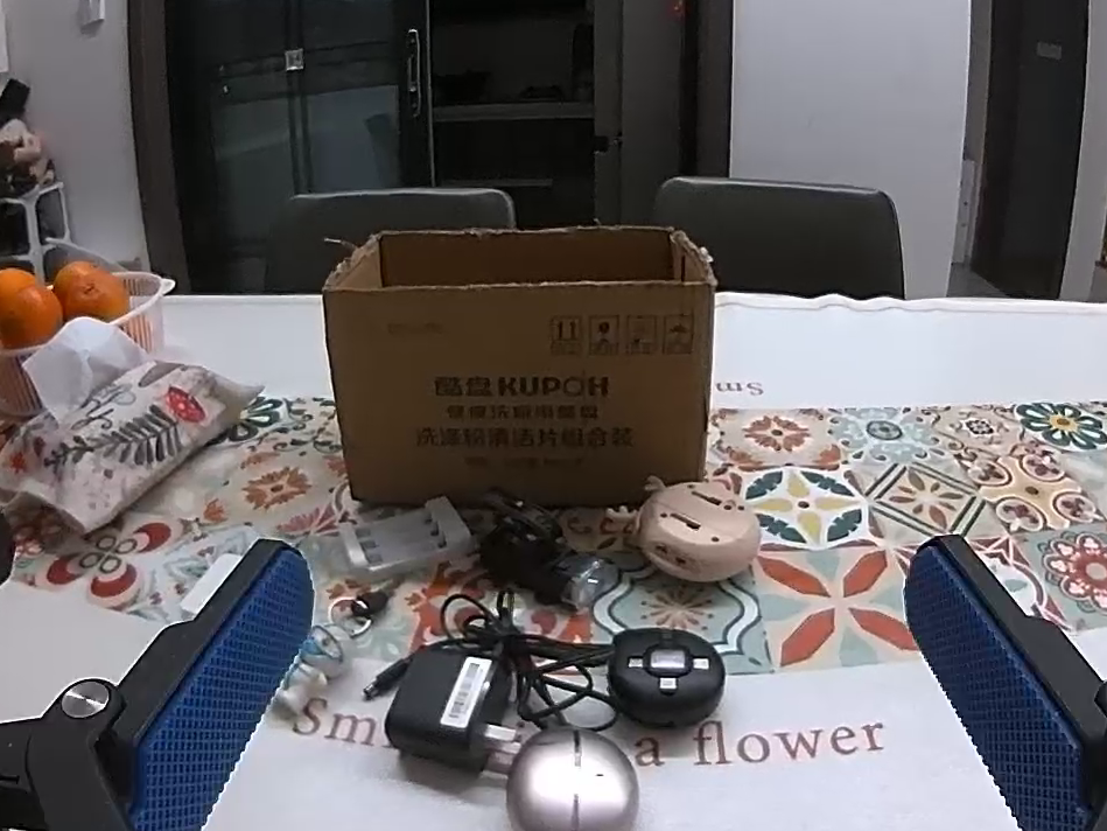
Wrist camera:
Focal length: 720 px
Straight-line distance, the beige deer-shaped gadget located at (698, 526) to the silver ball located at (573, 795): 17.9 cm.
The beige deer-shaped gadget is approximately 6.9 cm in width.
From the viewpoint of this photo, the silver ball is 22.9 cm away.
